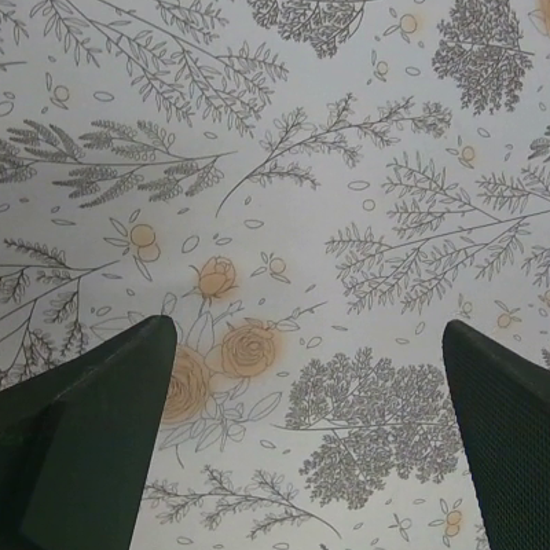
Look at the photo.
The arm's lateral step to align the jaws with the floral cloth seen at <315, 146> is 0.003 m to the right.
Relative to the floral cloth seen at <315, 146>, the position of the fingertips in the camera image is lower.
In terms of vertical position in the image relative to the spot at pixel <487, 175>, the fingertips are further down.
